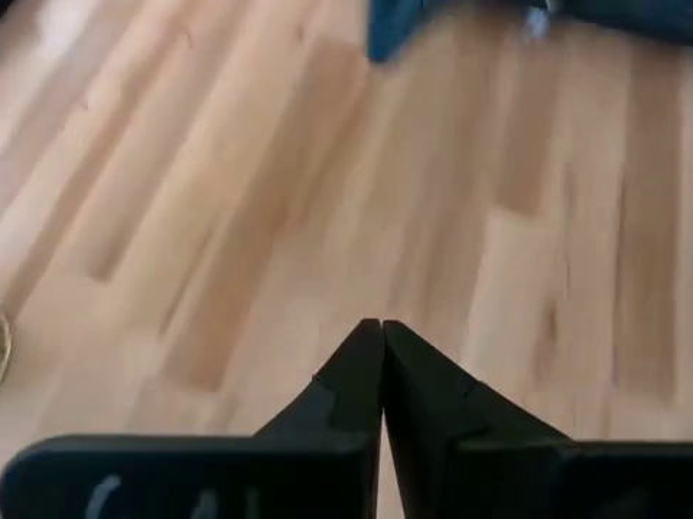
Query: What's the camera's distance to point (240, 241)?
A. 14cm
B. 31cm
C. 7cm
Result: B
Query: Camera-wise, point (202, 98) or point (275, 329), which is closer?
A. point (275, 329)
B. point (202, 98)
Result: A
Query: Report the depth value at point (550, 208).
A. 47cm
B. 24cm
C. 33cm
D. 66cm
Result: C
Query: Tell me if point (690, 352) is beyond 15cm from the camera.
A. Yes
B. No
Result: A
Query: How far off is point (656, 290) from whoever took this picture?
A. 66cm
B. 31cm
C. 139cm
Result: B
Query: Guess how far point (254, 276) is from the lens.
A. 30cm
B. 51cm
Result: A
